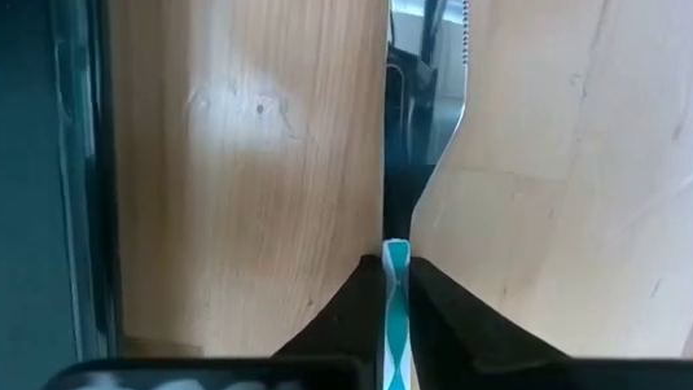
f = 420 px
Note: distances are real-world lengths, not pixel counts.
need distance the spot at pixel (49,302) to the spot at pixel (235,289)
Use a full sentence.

The spot at pixel (235,289) lies at a distance from the spot at pixel (49,302) of about 5 cm.

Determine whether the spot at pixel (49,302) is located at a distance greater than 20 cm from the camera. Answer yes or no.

no

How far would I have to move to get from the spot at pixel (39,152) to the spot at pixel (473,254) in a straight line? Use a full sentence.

The real-world distance between the spot at pixel (39,152) and the spot at pixel (473,254) is approximately 12 cm.

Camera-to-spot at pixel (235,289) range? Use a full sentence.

The spot at pixel (235,289) lies at roughly 12 cm from the camera.

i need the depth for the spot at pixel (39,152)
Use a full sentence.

From the lens, the spot at pixel (39,152) is about 11 cm away.

